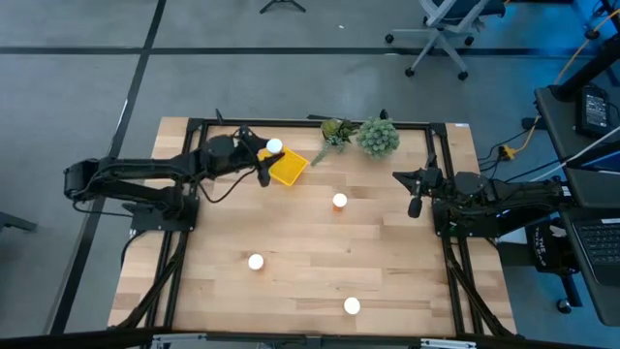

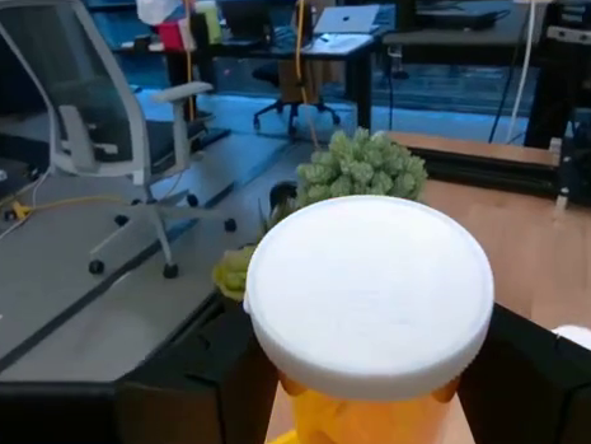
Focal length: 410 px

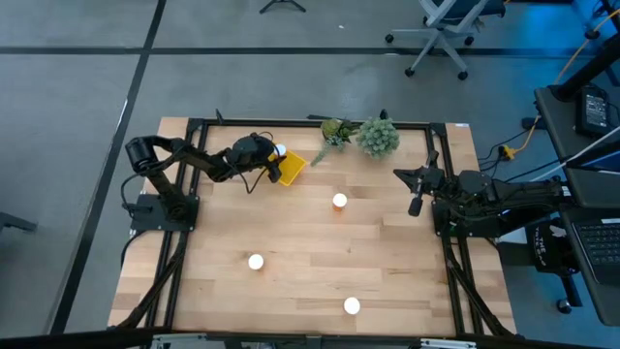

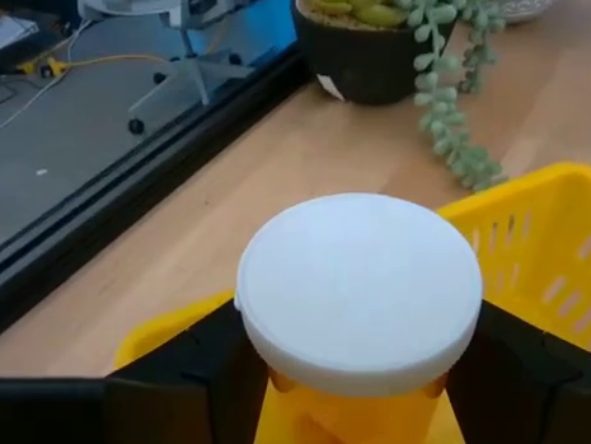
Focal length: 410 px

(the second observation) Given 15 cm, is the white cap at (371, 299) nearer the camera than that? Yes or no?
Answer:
Yes.
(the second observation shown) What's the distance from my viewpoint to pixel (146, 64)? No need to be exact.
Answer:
269 cm.
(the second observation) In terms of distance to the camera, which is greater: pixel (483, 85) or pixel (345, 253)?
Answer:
Pixel (483, 85).
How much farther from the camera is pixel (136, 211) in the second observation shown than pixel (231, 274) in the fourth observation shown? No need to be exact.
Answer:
209 cm.
